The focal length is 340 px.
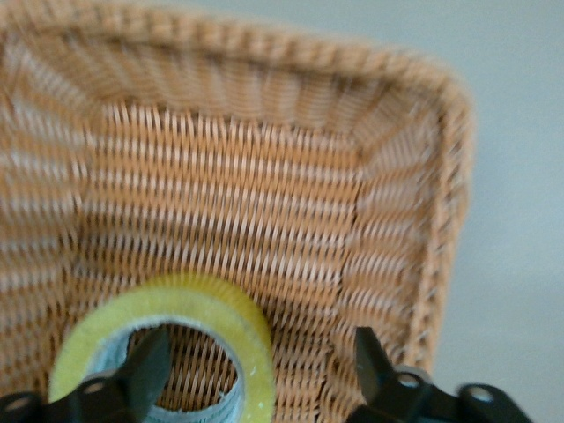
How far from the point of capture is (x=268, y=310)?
0.728 ft

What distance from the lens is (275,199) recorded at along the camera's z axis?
8.67 inches

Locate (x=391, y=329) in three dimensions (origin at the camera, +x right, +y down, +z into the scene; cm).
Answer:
(5.6, 6.1, 17.8)

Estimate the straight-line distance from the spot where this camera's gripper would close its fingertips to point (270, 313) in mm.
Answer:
60

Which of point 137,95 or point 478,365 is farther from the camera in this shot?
point 478,365

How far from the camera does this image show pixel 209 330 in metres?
0.17

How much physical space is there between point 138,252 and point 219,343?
87mm

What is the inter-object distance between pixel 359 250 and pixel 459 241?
0.08 metres

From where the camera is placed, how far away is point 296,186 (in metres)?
0.22

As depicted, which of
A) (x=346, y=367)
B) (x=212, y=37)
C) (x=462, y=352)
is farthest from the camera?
(x=462, y=352)

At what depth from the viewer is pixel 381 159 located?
8.00 inches

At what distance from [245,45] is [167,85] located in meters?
0.06

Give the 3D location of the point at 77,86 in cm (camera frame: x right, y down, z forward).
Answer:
(-12.0, -7.3, 19.7)

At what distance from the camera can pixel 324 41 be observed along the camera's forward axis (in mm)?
161

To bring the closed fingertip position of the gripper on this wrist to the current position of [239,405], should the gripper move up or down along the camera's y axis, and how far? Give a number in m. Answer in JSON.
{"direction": "down", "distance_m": 0.040}

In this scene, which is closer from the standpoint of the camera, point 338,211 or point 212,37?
point 212,37

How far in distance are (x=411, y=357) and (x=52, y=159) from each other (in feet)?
0.73

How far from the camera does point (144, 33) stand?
0.16 meters

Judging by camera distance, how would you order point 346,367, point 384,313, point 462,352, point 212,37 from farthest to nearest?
point 462,352 > point 346,367 > point 384,313 > point 212,37

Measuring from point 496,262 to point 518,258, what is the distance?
0.02 metres

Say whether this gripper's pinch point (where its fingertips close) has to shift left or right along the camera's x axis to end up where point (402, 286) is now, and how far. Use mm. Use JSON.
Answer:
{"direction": "right", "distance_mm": 72}

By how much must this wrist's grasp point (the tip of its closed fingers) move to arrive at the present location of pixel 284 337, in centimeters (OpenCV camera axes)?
(1.1, 2.2, 5.9)

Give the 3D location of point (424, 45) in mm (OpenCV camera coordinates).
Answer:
(94, -113, 228)

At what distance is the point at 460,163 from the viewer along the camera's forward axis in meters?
0.16

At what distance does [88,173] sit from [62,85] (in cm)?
5.2

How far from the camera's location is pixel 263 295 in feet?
0.73

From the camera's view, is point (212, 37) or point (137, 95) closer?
point (212, 37)
